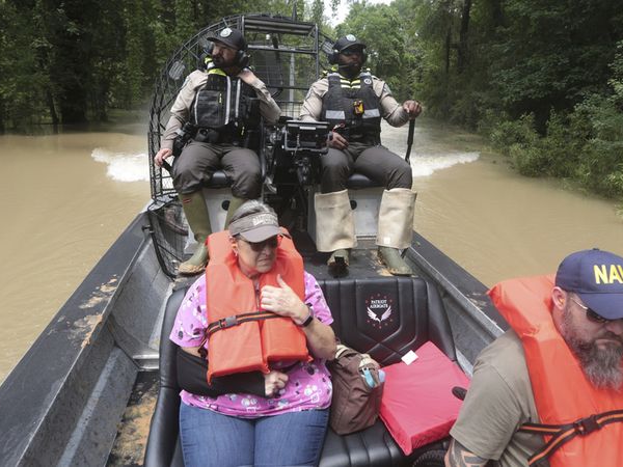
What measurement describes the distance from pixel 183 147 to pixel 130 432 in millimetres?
2127

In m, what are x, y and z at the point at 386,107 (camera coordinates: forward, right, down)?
(3.98, 0.62, -1.03)

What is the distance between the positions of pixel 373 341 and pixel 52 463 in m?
1.48

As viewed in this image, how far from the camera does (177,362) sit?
2035mm

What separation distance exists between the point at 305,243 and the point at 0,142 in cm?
1251

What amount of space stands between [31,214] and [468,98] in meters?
17.0

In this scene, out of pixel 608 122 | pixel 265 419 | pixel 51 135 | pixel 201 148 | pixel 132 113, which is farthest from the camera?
pixel 132 113

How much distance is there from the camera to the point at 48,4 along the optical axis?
14600mm

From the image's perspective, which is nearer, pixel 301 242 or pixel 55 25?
pixel 301 242

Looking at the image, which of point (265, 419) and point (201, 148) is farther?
point (201, 148)

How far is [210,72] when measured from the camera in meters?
3.57

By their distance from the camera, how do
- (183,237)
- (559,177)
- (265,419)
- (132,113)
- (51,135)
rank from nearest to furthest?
(265,419), (183,237), (559,177), (51,135), (132,113)

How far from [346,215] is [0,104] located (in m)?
15.4

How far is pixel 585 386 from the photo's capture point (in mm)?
1438

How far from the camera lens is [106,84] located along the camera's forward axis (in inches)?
726

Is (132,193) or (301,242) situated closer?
(301,242)

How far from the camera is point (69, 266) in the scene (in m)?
5.78

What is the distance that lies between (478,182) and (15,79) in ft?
39.9

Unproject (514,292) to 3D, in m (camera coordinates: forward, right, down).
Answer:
(1.65, 0.70, 0.20)

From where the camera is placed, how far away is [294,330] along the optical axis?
1.91 metres

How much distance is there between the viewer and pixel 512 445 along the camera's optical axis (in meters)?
1.51

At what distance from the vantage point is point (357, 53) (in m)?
3.86

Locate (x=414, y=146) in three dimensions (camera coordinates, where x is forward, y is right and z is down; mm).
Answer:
(15528, 3307, -2769)
